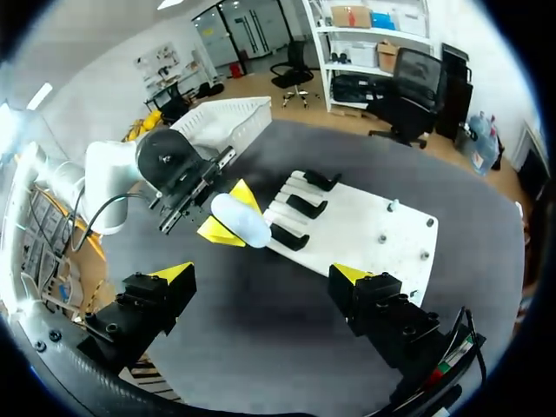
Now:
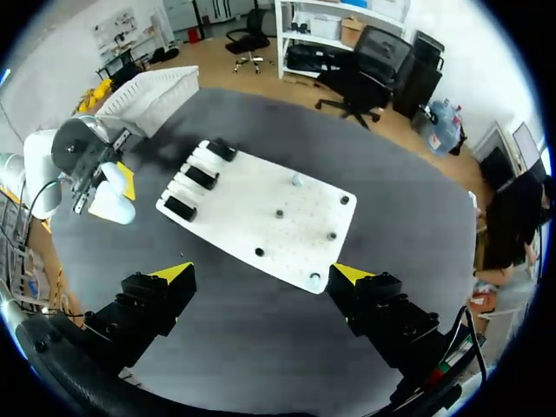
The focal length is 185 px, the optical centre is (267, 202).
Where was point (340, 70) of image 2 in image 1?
[384, 98]
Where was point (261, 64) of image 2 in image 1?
[307, 98]
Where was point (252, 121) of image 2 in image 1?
[337, 153]
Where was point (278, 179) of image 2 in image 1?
[376, 207]
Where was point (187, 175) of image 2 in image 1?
[287, 203]
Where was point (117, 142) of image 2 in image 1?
[222, 160]
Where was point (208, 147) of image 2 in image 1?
[304, 177]
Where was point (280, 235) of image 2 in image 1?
[384, 259]
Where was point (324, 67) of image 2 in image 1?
[369, 96]
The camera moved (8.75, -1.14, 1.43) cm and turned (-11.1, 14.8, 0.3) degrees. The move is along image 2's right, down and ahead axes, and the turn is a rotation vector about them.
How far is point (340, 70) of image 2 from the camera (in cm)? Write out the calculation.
Match in image 1: (384, 98)
Lens distortion: too large to triangulate
Depth ≈ 110.8 cm
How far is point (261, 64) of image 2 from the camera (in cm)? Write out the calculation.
Match in image 1: (307, 98)
Lens distortion: too large to triangulate
Depth ≈ 189.5 cm
